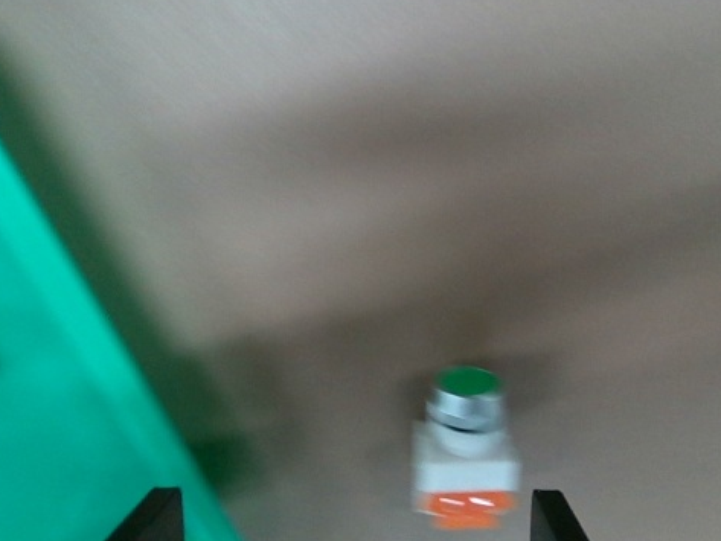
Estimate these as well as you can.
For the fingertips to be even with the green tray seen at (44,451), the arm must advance 9 cm.
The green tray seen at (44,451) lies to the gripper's left.
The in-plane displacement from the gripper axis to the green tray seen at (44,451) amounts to 14 cm left and 2 cm down.
